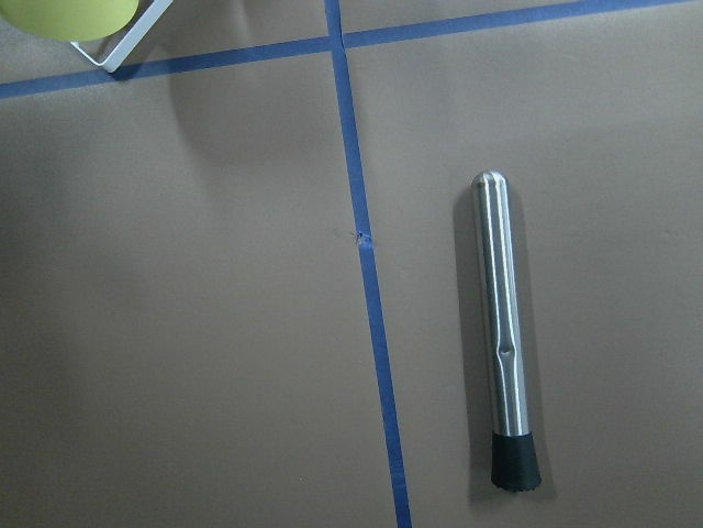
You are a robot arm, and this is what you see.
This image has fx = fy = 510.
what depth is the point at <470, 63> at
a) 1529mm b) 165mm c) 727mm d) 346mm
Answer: d) 346mm
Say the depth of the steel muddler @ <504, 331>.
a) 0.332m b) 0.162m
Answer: a) 0.332m
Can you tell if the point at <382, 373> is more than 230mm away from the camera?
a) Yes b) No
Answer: a) Yes
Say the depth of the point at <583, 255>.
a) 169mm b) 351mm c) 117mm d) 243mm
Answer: b) 351mm
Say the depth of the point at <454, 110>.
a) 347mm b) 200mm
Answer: a) 347mm
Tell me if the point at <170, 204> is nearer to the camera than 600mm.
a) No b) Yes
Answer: b) Yes
